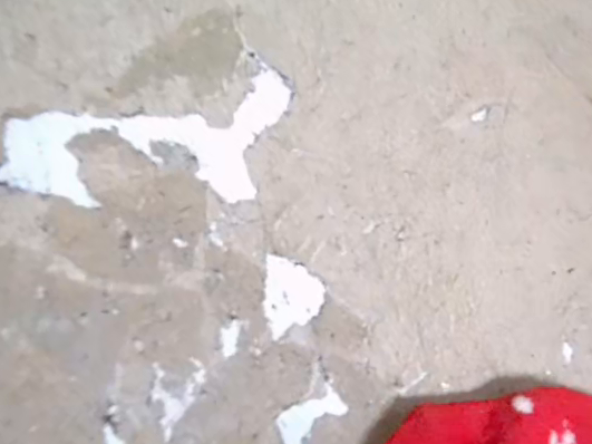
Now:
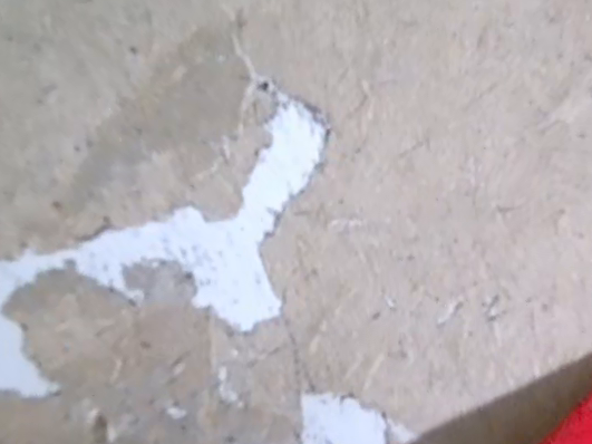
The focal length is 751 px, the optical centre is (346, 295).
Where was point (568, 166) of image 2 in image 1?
[453, 157]
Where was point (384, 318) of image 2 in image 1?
[326, 220]
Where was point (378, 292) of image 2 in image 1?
[323, 202]
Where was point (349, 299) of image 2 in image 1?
[303, 201]
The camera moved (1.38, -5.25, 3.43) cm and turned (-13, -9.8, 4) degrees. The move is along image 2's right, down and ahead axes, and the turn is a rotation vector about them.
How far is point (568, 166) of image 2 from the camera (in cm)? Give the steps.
In image 1: (453, 157)
Lens distortion: small, but non-square pixels can throw off triangulation
Depth ≈ 12.8 cm
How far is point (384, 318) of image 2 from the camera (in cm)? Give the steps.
In image 1: (326, 220)
Lens distortion: small
With the camera's turn undone = (326, 220) rotated by (13, 9.8, -4) degrees = (446, 36)
Shift in y = 36 − 318 = -282 px
Pixels from centre = 36 − 295 = -259 px
Depth = (focal length × move down − pixels from centre × move ahead) / shift = (751 × (-5.25) − (-259) × 3.43) / (-282) = (-3942.75 − (-888.37)) / (-282) = -3054.38 / (-282) = 10.8 cm
